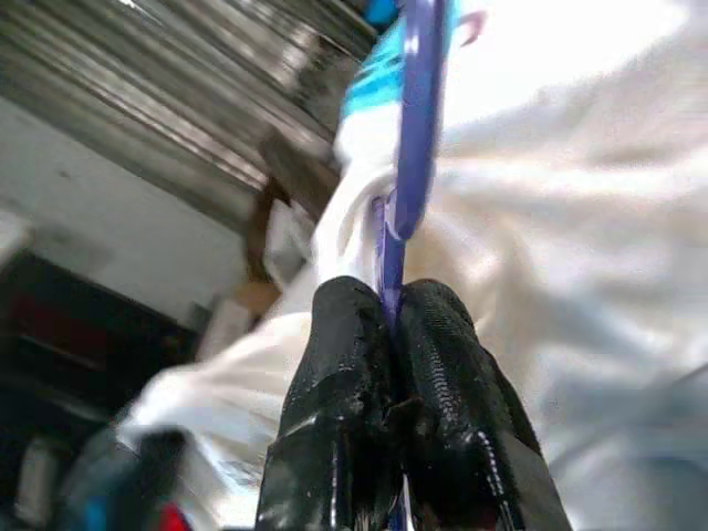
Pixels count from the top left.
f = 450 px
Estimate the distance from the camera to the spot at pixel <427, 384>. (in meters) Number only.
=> 0.065
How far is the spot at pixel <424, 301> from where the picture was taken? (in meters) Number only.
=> 0.080
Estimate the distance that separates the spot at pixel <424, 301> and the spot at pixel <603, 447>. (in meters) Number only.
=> 0.174
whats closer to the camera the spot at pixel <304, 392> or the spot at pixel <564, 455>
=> spot at pixel <304, 392>
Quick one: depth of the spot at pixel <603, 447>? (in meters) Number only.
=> 0.201
